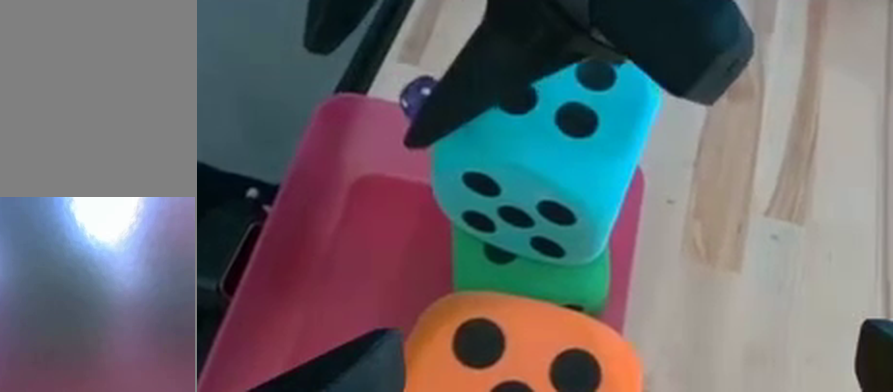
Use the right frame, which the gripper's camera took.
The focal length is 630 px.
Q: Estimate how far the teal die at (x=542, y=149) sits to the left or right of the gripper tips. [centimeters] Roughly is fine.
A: 3 centimeters left
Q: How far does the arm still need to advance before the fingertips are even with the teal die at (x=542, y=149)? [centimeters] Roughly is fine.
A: 14 centimeters
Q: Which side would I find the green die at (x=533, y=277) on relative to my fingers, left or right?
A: Left
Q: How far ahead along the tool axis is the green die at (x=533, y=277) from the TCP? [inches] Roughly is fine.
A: 7 inches
